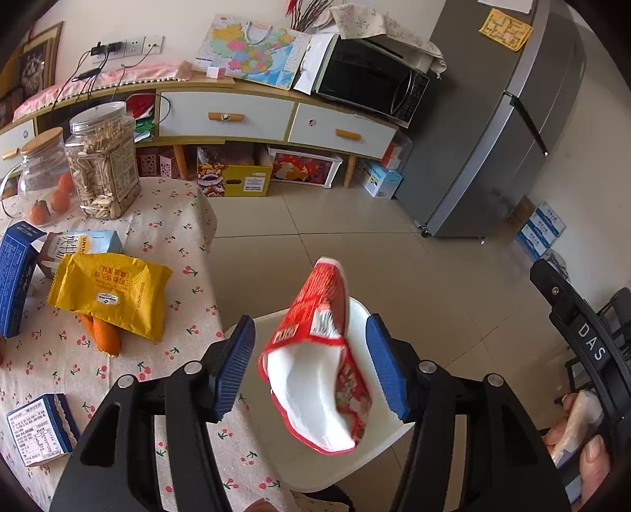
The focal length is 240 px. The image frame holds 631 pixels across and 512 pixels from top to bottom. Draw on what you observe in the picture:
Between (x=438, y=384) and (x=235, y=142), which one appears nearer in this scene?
(x=438, y=384)

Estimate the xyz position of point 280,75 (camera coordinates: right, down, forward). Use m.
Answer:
(-0.117, -0.713, 0.732)

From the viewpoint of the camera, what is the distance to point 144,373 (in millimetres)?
160

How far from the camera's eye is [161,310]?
19.5 cm

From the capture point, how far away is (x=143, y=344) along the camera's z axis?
176 millimetres

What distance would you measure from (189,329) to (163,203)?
19.9 cm

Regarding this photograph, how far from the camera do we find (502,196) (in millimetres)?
993

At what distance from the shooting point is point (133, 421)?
0.145 ft

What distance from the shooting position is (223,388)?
0.070 meters

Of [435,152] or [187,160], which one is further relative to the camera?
[435,152]

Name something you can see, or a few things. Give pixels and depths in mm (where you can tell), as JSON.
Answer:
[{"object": "white trash bin", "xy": [300, 469], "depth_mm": 217}, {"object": "yellow snack pack", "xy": [111, 295], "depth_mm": 169}, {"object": "fruit jar", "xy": [40, 177]}, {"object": "empty red snack bag", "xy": [320, 362], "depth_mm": 102}, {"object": "cherry-print table", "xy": [139, 354], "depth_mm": 168}, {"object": "seed jar", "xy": [105, 162]}]

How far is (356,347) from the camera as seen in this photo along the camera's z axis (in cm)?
36.1

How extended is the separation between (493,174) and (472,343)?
731mm

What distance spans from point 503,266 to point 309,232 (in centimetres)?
137.3

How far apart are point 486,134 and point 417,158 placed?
39.3 centimetres

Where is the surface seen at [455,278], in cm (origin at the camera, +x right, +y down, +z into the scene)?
(64.7, 8.0, 95.0)

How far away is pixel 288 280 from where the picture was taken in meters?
0.681

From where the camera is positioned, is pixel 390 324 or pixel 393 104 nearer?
pixel 390 324
